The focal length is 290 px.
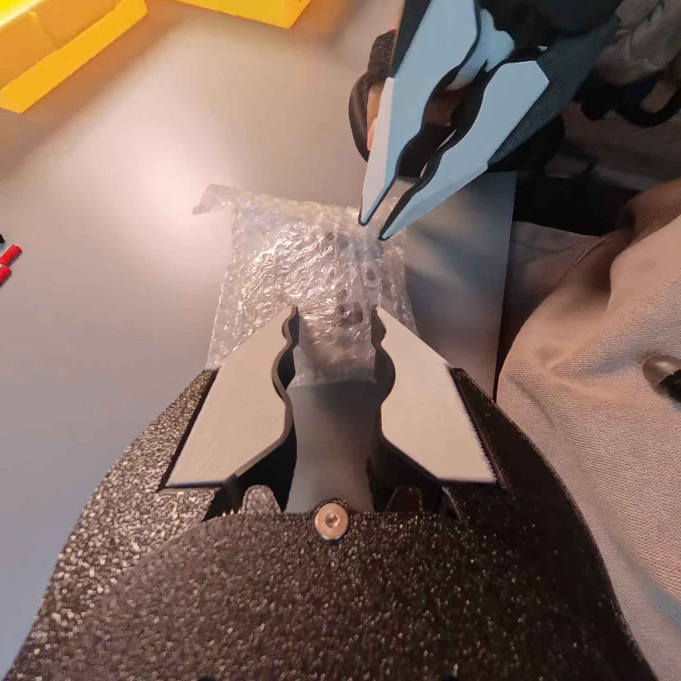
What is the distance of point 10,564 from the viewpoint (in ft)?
0.455

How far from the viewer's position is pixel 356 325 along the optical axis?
0.150 metres

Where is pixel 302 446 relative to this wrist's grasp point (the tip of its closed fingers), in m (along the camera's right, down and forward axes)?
(-0.022, 0.075, 0.011)

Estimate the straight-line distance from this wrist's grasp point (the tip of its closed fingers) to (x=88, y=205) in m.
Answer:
0.222

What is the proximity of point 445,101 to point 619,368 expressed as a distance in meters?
0.182

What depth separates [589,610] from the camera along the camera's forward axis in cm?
4.5

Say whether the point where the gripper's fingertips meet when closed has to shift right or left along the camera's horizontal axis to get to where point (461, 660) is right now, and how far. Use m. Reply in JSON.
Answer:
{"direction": "right", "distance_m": 0.016}

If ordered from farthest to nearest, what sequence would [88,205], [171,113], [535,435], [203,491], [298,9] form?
[298,9] > [171,113] > [88,205] > [535,435] > [203,491]

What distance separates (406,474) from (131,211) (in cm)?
26.5

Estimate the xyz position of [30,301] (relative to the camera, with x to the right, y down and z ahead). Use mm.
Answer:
(-205, -26, 189)

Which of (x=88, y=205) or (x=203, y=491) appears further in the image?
(x=88, y=205)

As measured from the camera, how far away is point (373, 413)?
0.563ft

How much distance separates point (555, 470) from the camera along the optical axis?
0.124 m

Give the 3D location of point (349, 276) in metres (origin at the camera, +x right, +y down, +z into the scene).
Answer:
(0.005, -0.036, 0.159)

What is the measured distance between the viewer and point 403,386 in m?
0.089

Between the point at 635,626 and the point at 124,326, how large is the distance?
277 millimetres

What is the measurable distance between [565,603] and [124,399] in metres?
0.205

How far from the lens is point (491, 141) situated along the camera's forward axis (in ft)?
0.470

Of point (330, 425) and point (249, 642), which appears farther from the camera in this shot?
point (330, 425)

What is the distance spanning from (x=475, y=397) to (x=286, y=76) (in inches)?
14.01

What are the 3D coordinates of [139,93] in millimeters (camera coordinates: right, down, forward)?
(-188, -231, 267)

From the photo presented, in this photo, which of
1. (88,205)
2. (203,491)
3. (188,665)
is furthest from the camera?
(88,205)

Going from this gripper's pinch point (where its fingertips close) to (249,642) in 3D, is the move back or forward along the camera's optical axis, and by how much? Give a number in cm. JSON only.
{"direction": "back", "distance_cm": 11.4}

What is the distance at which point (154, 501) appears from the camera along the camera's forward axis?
0.059 meters

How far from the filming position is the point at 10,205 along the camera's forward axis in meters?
0.216

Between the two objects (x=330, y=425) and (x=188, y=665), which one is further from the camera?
(x=330, y=425)

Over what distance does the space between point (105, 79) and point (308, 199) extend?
243 mm
